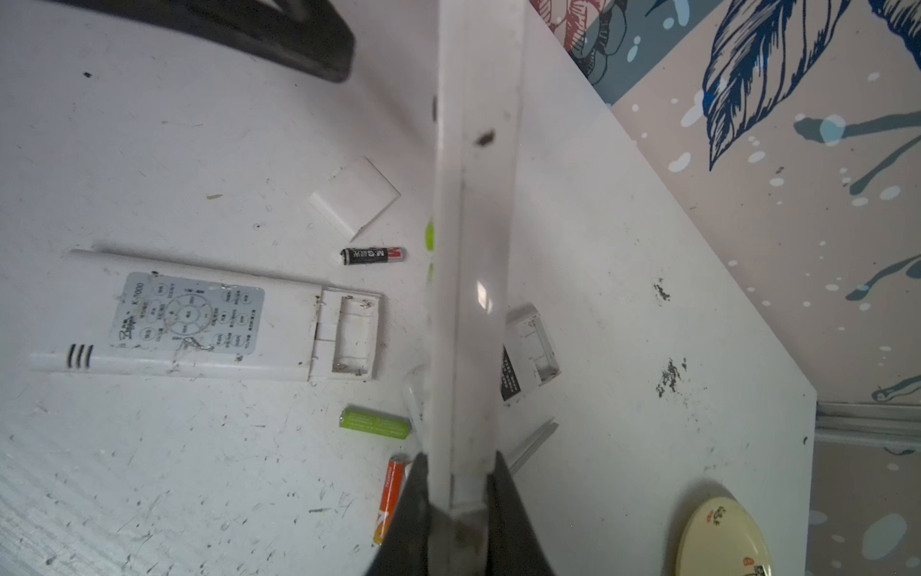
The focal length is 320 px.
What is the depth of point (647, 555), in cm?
28.4
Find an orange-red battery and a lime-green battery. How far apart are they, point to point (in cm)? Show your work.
Orange-red battery: pixel (398, 462), depth ≈ 20.5 cm
Lime-green battery: pixel (356, 418), depth ≈ 19.9 cm
Offset across the image ≈ 3.8 cm
Depth offset = 20.5 - 19.9 = 0.6 cm
Straight-line distance = √(offset across the image² + depth offset²) = √(3.8² + 0.6²) = 3.8 cm
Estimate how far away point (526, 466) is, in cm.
25.3
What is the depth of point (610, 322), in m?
0.331
